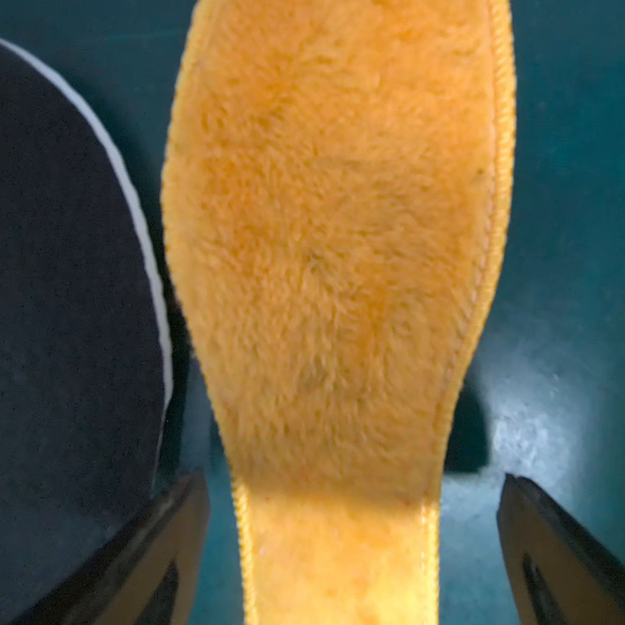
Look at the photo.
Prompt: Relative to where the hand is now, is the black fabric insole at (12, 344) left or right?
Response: left

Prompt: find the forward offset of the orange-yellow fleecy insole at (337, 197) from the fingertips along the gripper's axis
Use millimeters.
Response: approximately 17 mm

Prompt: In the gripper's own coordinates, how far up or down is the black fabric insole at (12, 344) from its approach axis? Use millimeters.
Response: up: 35 mm

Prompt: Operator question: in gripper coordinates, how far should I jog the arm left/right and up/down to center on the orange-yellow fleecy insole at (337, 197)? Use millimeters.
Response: left: 4 mm, then up: 70 mm

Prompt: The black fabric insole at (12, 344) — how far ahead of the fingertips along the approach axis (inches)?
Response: approximately 0.6 in

